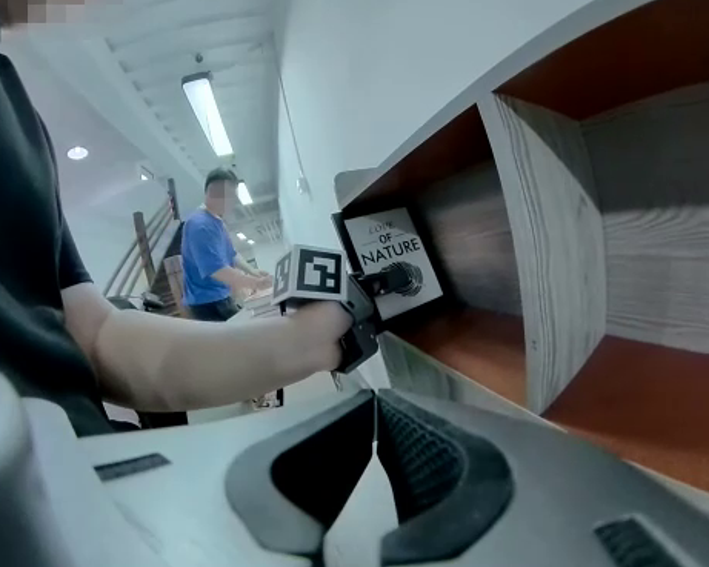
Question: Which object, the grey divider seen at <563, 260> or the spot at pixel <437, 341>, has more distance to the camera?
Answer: The spot at pixel <437, 341>

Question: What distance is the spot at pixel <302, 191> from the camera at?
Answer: 139.5cm

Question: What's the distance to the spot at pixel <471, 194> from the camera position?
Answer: 27.5cm

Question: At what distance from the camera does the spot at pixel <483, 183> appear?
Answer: 25.0cm

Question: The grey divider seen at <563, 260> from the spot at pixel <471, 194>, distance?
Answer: 19.7cm

